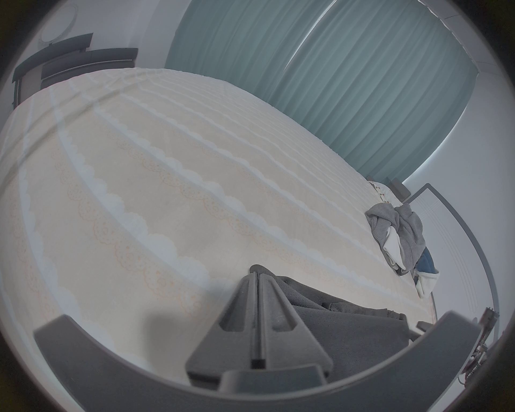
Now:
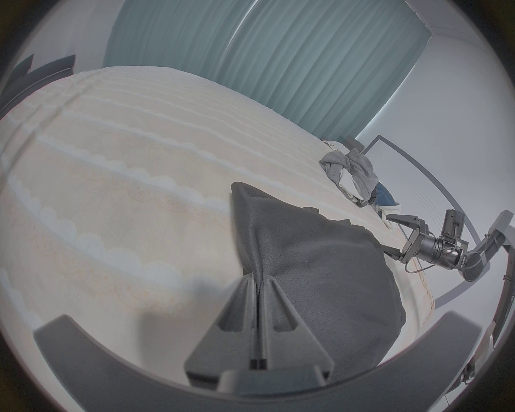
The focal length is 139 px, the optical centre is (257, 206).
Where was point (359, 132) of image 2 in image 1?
[407, 176]
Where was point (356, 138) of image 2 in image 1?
[404, 183]
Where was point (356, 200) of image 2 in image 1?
[397, 268]
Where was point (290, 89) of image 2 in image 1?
[342, 121]
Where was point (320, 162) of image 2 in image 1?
[367, 213]
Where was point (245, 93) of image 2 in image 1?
[296, 119]
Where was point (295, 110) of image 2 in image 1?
[344, 143]
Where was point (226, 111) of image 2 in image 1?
[273, 139]
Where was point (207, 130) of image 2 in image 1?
[244, 163]
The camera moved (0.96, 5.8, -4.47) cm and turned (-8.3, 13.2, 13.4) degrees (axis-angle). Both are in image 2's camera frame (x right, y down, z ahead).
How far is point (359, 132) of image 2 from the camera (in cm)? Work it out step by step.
Match in image 1: (407, 176)
Lens distortion: too large to triangulate
Depth by eye ≈ 133.9 cm
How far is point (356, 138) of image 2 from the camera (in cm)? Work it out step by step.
Match in image 1: (404, 183)
Lens distortion: too large to triangulate
Depth by eye ≈ 137.2 cm
